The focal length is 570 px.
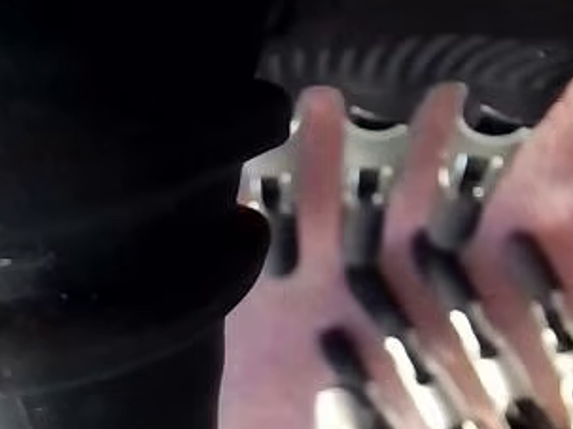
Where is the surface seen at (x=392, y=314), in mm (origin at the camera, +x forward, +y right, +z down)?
(174, 33, 31)

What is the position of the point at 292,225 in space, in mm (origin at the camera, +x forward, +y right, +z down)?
(152, 2, 3)

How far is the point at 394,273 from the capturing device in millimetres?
196

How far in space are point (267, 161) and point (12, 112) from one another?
0.094 m

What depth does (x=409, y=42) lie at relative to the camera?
77mm

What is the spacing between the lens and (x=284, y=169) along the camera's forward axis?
0.465 feet

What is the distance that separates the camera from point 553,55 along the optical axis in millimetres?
77

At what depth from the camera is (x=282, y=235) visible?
15.4 centimetres

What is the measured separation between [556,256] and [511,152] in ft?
0.284

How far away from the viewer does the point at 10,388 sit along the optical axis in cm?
5.1

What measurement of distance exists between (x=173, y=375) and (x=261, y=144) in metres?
0.026

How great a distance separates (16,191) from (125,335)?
0.050 feet

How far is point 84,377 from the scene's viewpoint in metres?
0.053

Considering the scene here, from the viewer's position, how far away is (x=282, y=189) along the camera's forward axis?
0.144m

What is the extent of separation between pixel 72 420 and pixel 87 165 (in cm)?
2.5

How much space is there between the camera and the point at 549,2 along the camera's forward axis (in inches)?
2.74

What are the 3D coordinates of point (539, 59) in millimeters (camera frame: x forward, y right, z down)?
(78, 33, -20)
